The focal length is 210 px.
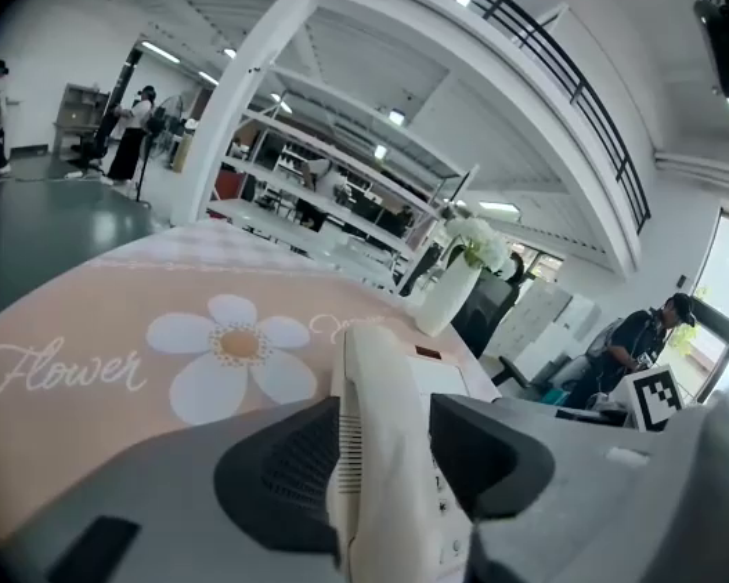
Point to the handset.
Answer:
(379, 474)

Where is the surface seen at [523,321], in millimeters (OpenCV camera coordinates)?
(2810, 542, 3078)

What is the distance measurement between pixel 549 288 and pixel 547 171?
1957mm

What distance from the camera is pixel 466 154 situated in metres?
2.857

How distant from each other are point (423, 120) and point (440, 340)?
3.580 metres

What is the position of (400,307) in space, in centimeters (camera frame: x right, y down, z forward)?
(8.8, 4.0, 50.8)

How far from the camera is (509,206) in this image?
2930 mm

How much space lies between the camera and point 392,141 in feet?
5.734

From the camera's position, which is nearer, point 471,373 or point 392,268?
point 471,373

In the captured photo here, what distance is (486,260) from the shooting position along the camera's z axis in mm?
326

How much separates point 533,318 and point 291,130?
164.43 inches

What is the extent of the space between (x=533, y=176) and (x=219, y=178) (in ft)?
12.709

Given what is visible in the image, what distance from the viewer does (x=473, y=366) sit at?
41.0cm

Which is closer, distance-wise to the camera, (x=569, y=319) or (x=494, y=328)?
(x=494, y=328)

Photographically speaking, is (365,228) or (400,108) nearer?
(365,228)

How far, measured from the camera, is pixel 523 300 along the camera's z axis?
10.623 ft

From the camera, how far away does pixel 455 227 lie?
36.2 cm

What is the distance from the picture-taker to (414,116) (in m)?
2.581
